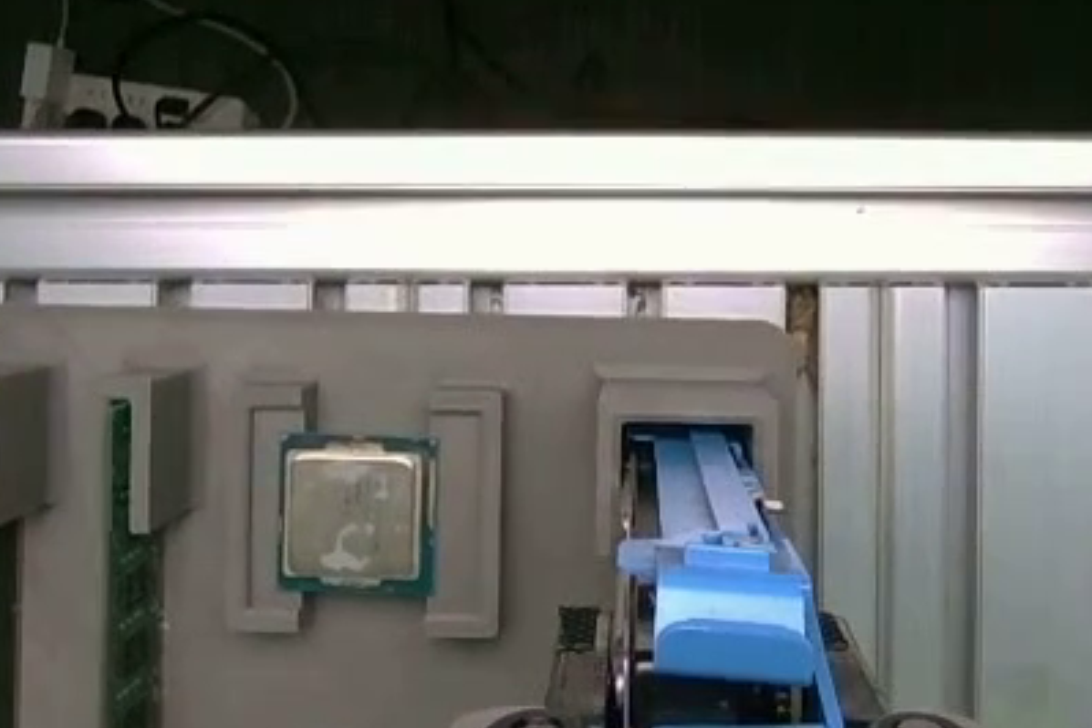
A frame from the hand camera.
(1) Suppose one were moved onto the camera's line of sight to the other, both keeping their distances. Which of the disk or the processor chip at <357, 513> would be blocked? Return JSON.
Solution: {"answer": "the processor chip"}
(2) Should a gripper that must stay clear of the processor chip at <357, 513> avoid moving right from the disk, as seen by the camera? Return JSON.
Solution: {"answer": "no"}
(3) For a viewer looking at a mirror reflection of this photo, which item sits on the right-hand side, the disk or the processor chip at <357, 513>? Return JSON.
Solution: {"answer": "the processor chip"}
(4) Suppose a laser rangefinder on the camera measures both. Which reflection returns later, the disk or the processor chip at <357, 513>? Return JSON.
Solution: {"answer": "the processor chip"}
